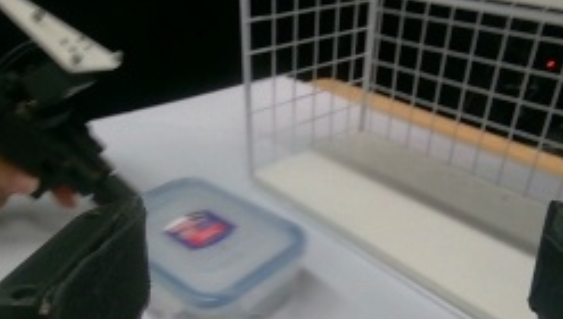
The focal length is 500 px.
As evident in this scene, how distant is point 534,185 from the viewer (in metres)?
0.45

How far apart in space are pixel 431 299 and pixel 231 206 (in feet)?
0.49

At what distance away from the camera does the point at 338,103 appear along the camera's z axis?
66.9 centimetres

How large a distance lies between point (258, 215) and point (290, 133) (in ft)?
0.85

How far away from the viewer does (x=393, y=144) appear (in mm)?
519

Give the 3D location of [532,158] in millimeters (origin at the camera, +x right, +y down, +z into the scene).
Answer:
(260, -1, 509)

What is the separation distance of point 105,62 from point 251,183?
0.18 metres

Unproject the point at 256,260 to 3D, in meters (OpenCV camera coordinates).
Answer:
(-0.014, 0.059, 0.283)

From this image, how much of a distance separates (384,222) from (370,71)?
21.3 centimetres

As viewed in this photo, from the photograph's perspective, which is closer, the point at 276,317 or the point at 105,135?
the point at 276,317

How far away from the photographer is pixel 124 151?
529 mm

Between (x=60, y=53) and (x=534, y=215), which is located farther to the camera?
(x=534, y=215)

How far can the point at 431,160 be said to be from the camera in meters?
0.49

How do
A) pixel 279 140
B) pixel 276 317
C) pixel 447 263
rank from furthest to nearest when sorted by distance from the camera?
pixel 279 140 → pixel 447 263 → pixel 276 317

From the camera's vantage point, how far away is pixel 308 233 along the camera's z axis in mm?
398

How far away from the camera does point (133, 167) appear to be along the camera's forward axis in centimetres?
49.7

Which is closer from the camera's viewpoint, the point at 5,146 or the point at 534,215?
the point at 5,146

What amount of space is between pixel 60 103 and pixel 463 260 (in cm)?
30.8

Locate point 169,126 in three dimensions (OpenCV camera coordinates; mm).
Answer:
(-131, -38, 590)

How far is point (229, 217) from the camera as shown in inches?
12.75

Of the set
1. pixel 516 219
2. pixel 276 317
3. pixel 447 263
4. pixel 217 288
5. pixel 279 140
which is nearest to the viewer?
pixel 217 288

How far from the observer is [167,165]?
50.1 centimetres

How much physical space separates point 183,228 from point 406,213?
187 millimetres
